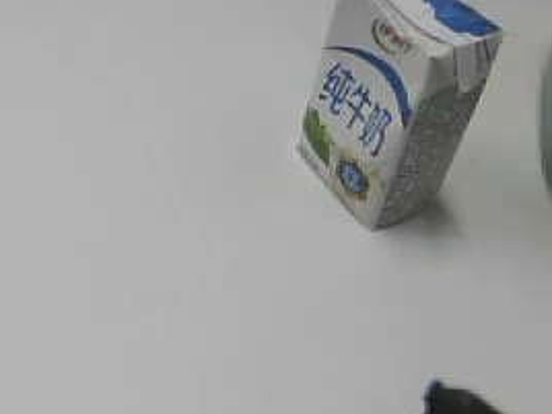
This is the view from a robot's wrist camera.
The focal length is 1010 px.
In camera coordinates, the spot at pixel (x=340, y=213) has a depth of 47.9 cm.
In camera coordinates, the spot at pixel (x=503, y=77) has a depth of 57.3 cm.
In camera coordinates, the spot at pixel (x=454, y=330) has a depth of 44.0 cm.
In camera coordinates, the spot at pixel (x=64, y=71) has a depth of 52.3 cm.
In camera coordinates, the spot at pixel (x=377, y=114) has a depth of 43.4 cm.
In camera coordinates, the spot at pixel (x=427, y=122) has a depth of 42.4 cm.
